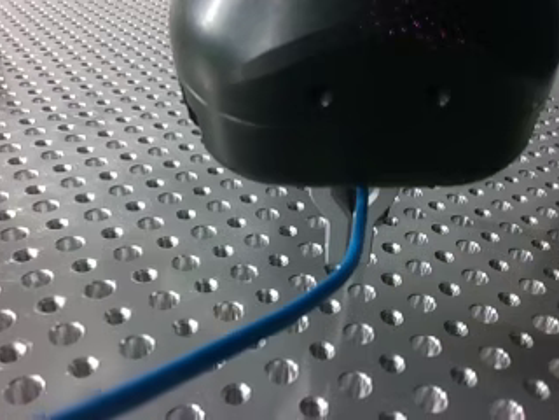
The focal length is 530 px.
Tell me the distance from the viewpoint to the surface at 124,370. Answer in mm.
~139 mm
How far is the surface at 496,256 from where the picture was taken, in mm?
~199 mm
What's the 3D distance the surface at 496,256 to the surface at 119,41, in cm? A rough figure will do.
~33 cm
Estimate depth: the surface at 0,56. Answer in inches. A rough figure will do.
~14 in
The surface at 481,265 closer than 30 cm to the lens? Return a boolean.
true
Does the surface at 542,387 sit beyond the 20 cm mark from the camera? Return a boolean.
false
